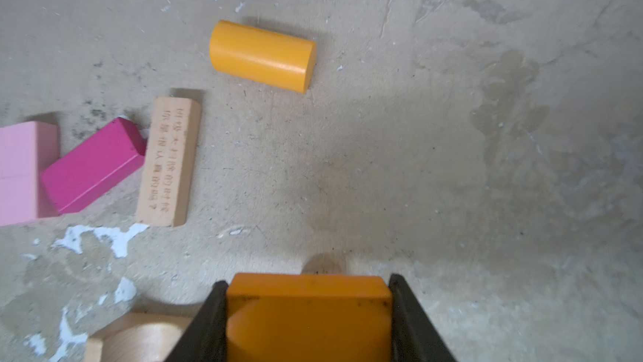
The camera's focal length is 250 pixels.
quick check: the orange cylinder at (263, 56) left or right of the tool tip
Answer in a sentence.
To bring the tool in line with the orange cylinder at (263, 56), nudge it left.
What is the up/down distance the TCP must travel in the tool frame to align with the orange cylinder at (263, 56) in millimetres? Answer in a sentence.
The gripper's vertical error to the orange cylinder at (263, 56), expressed in its own frame, is 69 millimetres up.
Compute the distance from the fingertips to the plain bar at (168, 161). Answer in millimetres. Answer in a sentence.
The gap from the gripper tips to the plain bar at (168, 161) is around 110 millimetres.
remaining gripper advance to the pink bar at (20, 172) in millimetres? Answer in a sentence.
Depth-wise, along the approach, the pink bar at (20, 172) lies in front of the fingers by 77 millimetres.
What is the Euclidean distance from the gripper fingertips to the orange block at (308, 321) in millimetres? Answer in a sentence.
The separation between the fingertips and the orange block at (308, 321) measures 13 millimetres.
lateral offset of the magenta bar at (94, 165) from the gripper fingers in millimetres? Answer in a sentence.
I need to move sideways to line up with the magenta bar at (94, 165), and the move is 127 millimetres to the left.
